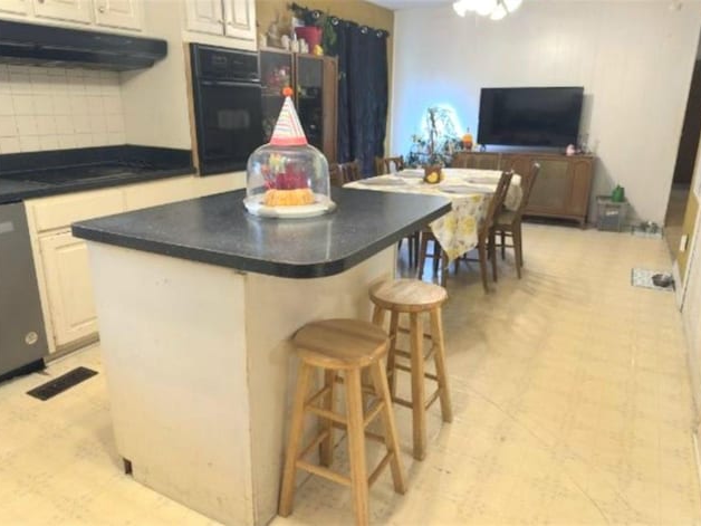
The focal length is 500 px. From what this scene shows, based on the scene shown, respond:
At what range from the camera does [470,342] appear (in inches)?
114

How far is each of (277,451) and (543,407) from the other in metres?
1.29

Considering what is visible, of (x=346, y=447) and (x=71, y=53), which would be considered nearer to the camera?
(x=346, y=447)

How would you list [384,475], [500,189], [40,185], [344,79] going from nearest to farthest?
[384,475] → [40,185] → [500,189] → [344,79]

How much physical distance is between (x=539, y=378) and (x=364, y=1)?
4.85 metres

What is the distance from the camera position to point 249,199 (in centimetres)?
188

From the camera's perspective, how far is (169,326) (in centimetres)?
153

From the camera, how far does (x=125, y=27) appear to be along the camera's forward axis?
2996 millimetres

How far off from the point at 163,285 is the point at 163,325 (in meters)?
0.14

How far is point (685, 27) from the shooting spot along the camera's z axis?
16.6 ft

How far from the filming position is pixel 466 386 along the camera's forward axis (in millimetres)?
2434

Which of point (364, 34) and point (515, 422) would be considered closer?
point (515, 422)

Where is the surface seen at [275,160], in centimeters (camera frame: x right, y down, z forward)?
(-28, -39, 189)

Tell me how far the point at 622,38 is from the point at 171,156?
4.87m

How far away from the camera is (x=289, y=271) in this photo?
1.19 metres

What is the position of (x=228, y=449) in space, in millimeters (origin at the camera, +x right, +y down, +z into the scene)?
(-373, 569, 1525)

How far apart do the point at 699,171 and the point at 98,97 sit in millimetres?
4267

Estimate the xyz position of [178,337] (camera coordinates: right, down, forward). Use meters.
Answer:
(-0.53, 0.23, 1.52)

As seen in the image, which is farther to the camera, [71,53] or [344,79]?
[344,79]

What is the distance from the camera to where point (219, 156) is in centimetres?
339

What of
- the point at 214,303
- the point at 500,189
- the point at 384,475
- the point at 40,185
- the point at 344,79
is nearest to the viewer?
the point at 214,303

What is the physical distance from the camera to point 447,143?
633 cm

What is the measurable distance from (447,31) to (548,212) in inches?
100
